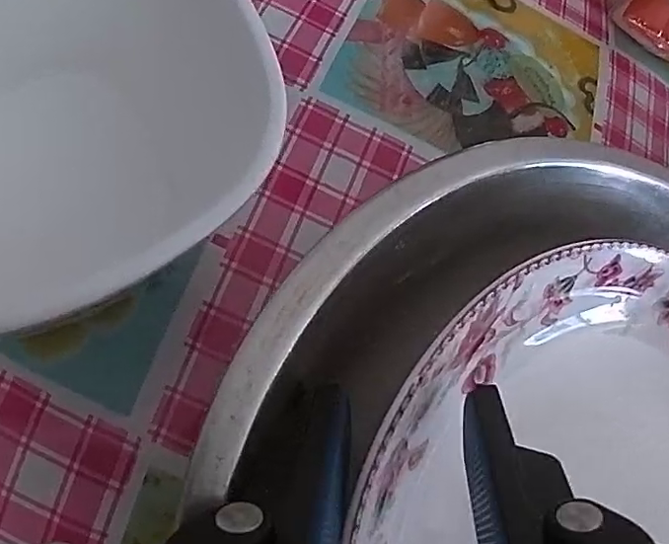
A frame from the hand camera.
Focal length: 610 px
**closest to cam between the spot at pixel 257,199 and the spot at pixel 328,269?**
spot at pixel 328,269

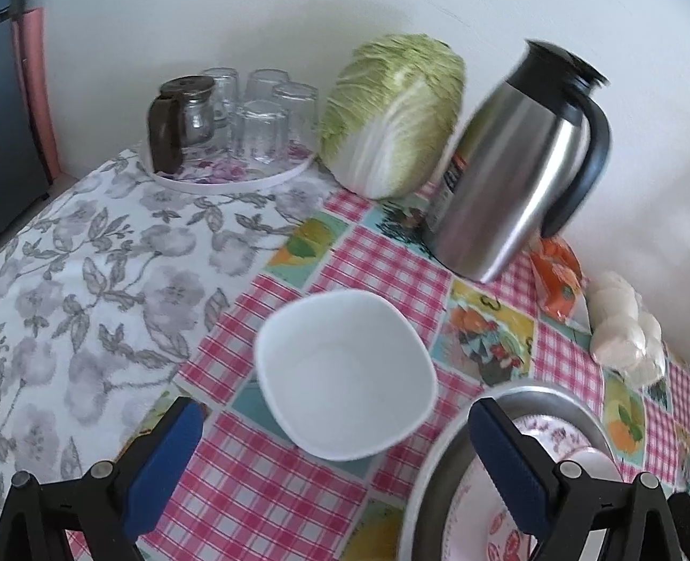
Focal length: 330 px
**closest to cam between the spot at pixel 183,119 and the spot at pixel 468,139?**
spot at pixel 468,139

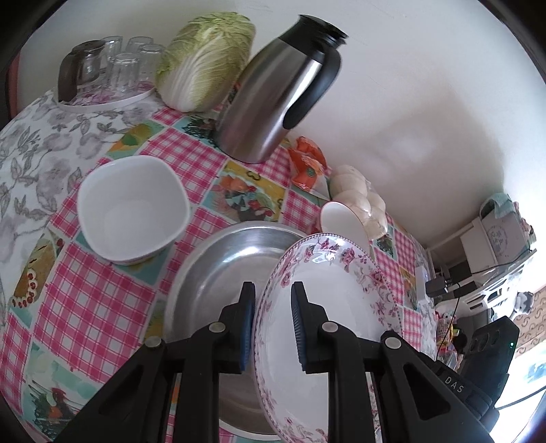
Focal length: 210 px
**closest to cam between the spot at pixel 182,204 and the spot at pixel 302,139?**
spot at pixel 182,204

